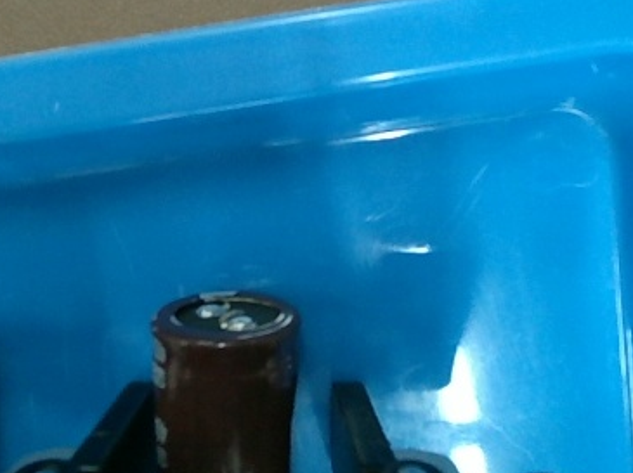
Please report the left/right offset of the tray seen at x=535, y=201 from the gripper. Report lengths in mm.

64 mm to the right

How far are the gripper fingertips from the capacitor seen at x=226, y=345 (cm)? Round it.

around 6 cm

